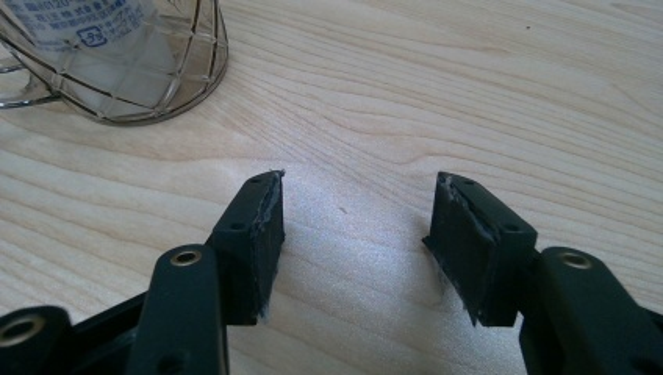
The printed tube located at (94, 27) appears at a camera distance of 9.7 cm.
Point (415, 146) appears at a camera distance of 12.7 cm.
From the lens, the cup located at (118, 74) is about 11.2 cm away.
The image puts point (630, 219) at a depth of 11.3 cm.
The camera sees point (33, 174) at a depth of 12.1 cm.
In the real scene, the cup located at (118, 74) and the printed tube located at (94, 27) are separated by 1.8 cm, point to point.
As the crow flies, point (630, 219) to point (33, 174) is 20.8 cm.
